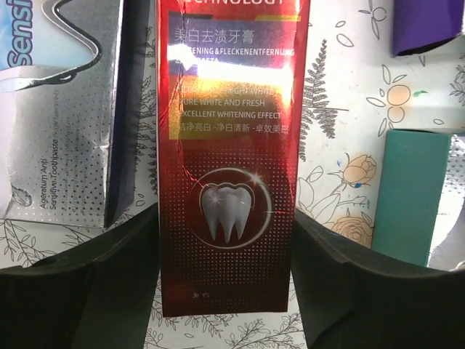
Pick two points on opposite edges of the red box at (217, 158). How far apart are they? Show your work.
Actual span ~ 5.3 cm
Edge pixels: (158, 158), (297, 158)
Span in pixels = 297 - 158 = 139 px
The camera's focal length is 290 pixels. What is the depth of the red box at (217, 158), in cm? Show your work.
Distance from the camera = focal length * actual span / span in pixels = 290 * 5.3 / 139 = 11.1 cm
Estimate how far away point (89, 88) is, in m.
0.102
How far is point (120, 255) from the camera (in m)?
0.089
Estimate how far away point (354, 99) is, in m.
0.148
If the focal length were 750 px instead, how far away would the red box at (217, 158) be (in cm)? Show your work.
Distance from the camera = focal length * actual span / span in pixels = 750 * 5.3 / 139 = 28.6 cm
